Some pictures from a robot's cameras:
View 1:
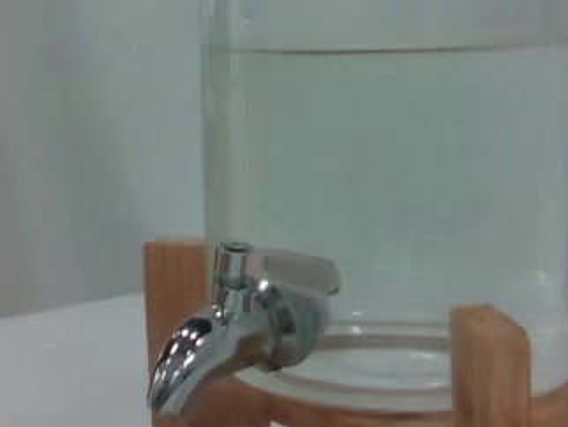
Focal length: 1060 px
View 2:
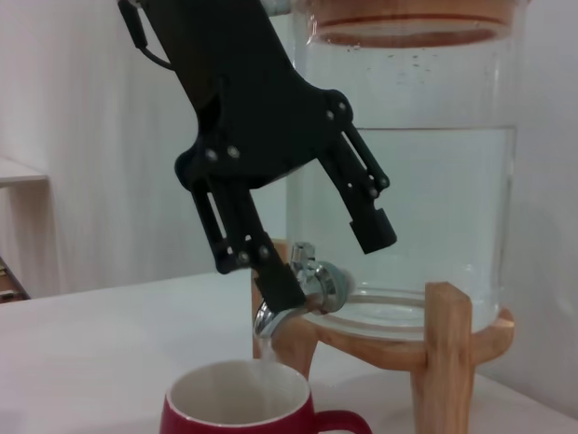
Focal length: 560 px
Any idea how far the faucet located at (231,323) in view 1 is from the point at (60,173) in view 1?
27.3 inches
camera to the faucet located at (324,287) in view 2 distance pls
14.3 inches
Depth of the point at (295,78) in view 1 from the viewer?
14.8 inches
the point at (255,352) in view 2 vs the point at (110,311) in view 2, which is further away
the point at (110,311) in view 2
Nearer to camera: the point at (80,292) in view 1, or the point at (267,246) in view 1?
the point at (267,246) in view 1
